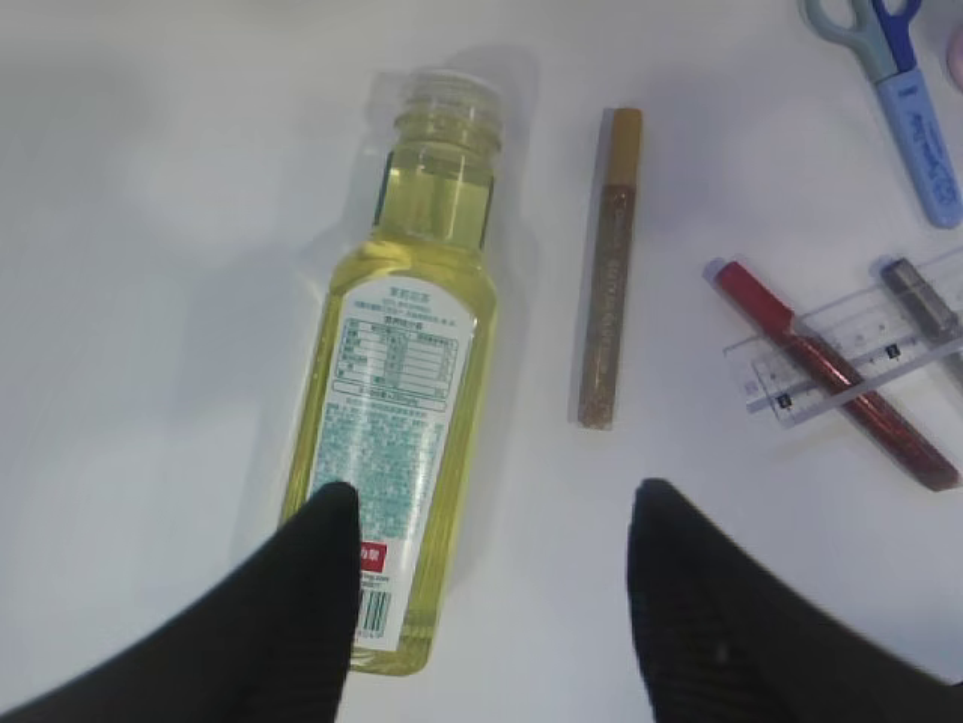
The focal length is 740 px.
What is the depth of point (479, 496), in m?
0.304
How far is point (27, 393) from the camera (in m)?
0.292
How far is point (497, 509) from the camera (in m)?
0.304
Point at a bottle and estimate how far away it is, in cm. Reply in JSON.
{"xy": [402, 393], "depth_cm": 23.9}
